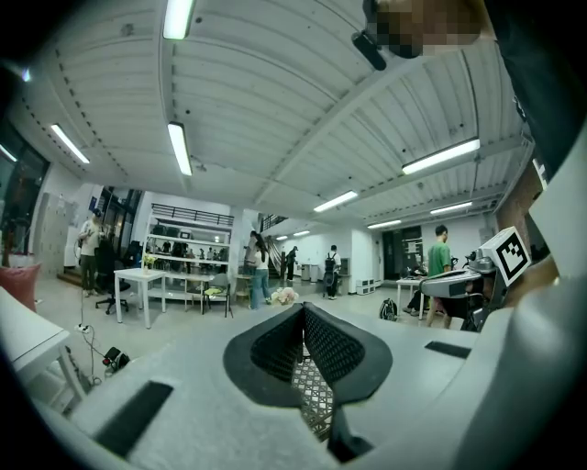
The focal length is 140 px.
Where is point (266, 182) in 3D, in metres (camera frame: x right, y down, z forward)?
(-0.718, -1.209, 2.988)

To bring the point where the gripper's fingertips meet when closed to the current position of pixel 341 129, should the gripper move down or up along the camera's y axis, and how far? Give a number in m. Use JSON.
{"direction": "up", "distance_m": 1.481}

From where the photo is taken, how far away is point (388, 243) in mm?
5782

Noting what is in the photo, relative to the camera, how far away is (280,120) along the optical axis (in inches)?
58.14

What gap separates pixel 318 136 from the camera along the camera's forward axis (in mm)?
1516

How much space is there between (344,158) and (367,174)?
728mm

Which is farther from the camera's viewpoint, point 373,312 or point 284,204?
point 284,204

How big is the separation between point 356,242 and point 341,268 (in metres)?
1.073

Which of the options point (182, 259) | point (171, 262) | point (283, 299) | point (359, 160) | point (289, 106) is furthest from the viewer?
point (171, 262)

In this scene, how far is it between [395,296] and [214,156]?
5.929 m

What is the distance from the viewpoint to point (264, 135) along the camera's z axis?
5.615ft

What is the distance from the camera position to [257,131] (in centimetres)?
163.9

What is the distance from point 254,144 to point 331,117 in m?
1.224

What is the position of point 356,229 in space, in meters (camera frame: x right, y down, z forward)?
(2.154, -0.239, 4.916)

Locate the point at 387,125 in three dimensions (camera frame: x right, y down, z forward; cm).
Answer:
(117.4, -145.2, 134.9)

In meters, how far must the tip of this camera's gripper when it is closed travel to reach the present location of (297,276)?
6.116

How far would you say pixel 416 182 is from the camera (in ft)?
7.153

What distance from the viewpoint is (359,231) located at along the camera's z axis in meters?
4.998

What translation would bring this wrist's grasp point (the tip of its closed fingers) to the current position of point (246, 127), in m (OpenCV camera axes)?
(-0.714, -1.531, 1.434)

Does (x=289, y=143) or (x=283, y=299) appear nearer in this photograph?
(x=283, y=299)

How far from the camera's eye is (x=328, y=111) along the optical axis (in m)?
1.305

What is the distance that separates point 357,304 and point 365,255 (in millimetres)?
2253

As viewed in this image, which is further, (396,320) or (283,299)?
(396,320)

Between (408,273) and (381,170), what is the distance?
245.9 cm

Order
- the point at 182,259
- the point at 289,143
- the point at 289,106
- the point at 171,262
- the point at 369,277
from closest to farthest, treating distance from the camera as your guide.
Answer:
the point at 289,106
the point at 289,143
the point at 182,259
the point at 171,262
the point at 369,277

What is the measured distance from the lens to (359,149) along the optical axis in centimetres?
187.1

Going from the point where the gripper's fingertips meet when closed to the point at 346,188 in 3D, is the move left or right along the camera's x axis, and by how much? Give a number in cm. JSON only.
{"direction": "right", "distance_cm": 113.1}
